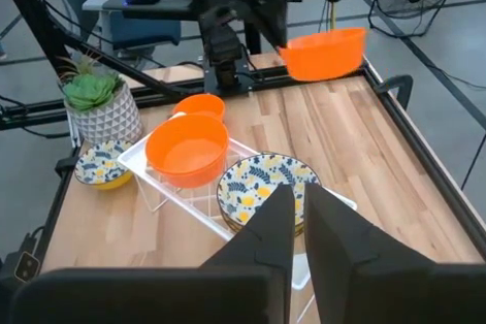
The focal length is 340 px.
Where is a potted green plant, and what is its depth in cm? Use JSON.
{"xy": [99, 102], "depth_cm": 67.5}
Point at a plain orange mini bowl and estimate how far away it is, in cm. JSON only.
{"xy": [204, 103], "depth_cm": 80.7}
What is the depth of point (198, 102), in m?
0.805
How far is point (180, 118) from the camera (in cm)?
52.3
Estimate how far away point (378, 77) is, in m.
0.860
